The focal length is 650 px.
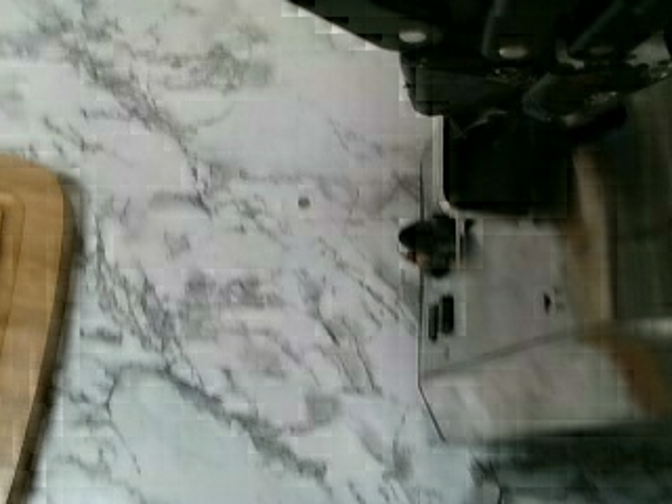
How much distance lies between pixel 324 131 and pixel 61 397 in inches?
6.92

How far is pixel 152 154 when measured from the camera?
0.320 metres

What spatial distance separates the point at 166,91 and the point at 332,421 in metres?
0.182

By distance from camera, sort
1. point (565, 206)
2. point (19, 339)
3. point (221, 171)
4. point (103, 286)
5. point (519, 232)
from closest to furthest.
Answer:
point (565, 206) → point (519, 232) → point (19, 339) → point (103, 286) → point (221, 171)

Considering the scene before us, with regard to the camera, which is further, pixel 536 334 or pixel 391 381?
pixel 391 381

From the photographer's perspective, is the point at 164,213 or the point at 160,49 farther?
the point at 160,49

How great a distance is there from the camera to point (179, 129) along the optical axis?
1.070 ft

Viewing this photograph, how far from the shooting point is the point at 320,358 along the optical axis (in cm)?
30.6

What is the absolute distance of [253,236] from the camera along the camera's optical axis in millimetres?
317

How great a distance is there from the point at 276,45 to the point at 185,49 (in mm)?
47

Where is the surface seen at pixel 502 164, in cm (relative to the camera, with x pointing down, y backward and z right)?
(-2.4, -17.5, 4.5)

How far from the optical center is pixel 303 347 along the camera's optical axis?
0.306 m

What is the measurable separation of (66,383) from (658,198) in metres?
0.243

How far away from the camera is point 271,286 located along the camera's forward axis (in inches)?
12.28

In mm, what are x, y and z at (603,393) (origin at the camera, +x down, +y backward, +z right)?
(37, -166, 69)

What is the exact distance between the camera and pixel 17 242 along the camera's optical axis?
11.09 inches

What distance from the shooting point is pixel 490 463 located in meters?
0.305

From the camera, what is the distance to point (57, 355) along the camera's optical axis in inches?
11.32

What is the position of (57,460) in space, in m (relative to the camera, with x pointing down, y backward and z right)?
(0.087, -0.276, -0.115)

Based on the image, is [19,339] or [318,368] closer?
[19,339]

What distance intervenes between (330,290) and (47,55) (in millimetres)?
182

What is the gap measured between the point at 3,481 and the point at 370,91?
0.808ft

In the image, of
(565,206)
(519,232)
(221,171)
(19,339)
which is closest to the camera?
(565,206)
